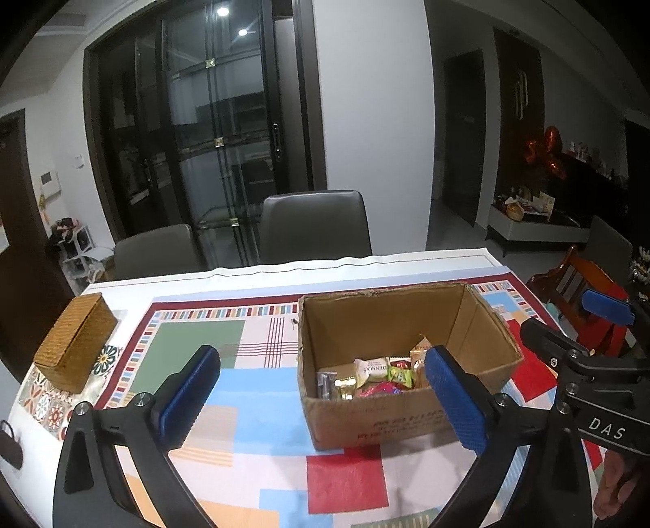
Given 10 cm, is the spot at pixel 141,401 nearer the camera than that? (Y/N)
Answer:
Y.
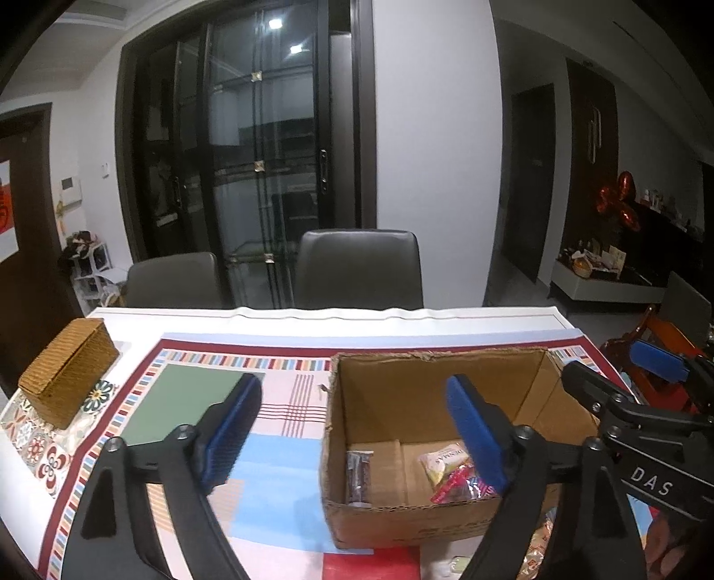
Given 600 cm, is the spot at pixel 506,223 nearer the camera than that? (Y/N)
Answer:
Y.
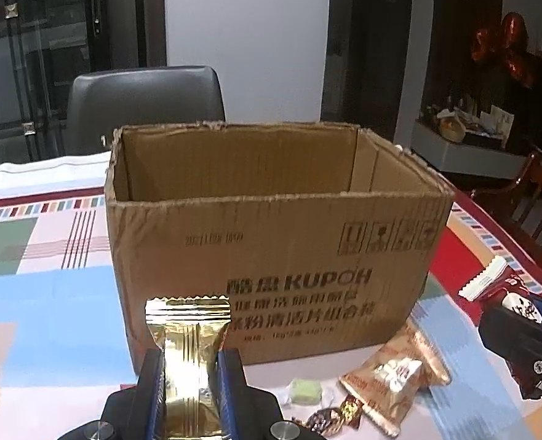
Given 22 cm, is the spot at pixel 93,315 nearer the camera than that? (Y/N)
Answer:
N.
